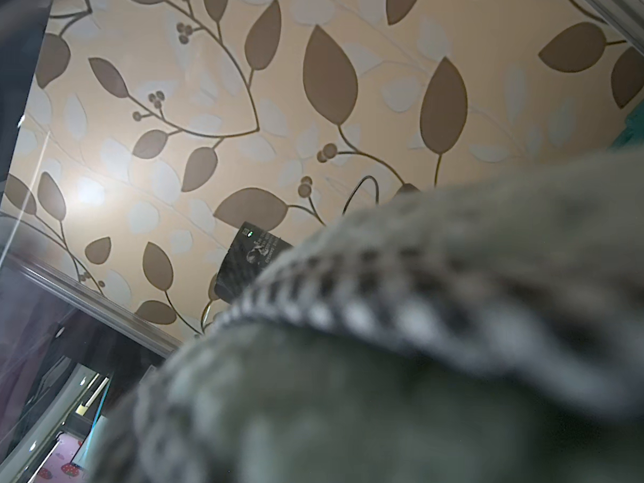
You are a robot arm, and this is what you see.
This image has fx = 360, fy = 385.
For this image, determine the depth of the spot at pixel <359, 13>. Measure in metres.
0.572 metres.

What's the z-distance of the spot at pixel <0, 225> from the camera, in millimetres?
821 millimetres.

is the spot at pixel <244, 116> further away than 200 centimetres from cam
No.

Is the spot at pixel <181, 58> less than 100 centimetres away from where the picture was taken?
Yes.

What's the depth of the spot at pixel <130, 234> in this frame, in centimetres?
80.1 centimetres.

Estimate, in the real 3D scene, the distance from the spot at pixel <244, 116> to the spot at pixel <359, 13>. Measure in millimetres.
265 millimetres.

